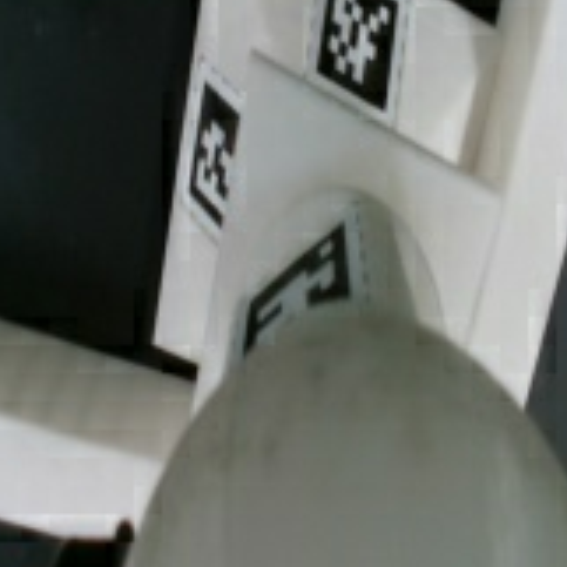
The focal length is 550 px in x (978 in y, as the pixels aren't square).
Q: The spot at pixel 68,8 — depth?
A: 16.7cm or so.
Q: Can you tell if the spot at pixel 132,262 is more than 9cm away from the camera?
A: Yes
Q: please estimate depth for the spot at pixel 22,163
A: 17.7cm or so.
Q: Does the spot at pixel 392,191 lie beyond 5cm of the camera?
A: Yes
